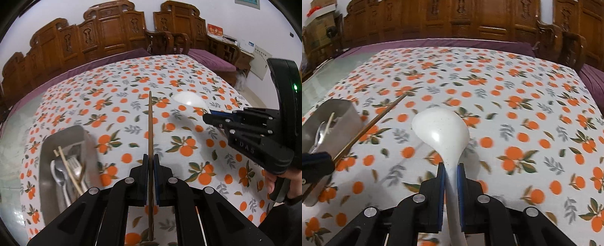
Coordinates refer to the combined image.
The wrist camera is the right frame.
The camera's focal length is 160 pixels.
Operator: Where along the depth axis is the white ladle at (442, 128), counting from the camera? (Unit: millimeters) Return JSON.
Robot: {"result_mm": 132}
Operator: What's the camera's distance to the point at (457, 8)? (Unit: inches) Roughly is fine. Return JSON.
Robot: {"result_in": 39}
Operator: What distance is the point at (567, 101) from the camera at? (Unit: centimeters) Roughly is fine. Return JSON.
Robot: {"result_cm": 30}
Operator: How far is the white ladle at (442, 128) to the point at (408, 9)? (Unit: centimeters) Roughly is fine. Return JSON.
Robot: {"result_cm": 145}
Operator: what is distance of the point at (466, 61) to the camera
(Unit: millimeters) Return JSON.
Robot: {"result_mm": 460}
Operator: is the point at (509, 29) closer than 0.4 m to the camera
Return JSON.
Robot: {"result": false}
